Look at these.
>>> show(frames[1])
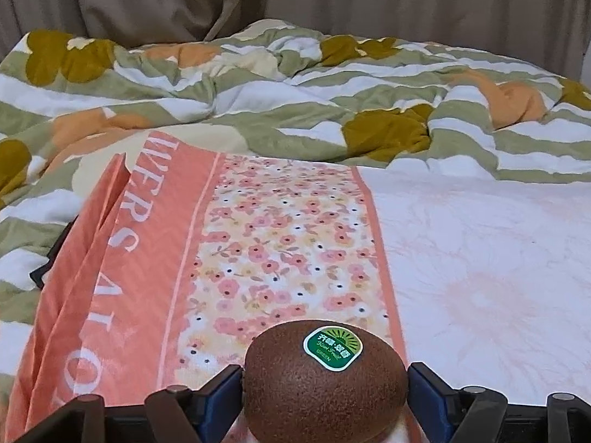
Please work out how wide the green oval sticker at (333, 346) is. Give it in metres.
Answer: 0.018
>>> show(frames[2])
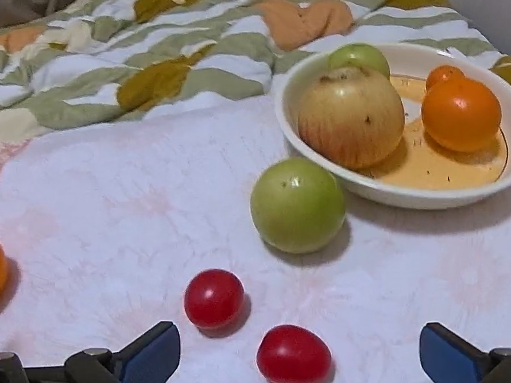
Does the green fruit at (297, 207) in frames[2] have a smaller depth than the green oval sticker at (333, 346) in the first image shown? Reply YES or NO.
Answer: NO
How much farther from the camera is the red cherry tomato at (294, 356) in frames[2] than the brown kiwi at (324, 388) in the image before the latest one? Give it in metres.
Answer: 0.064
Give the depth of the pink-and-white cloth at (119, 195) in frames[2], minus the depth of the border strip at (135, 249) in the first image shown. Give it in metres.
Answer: 0.062
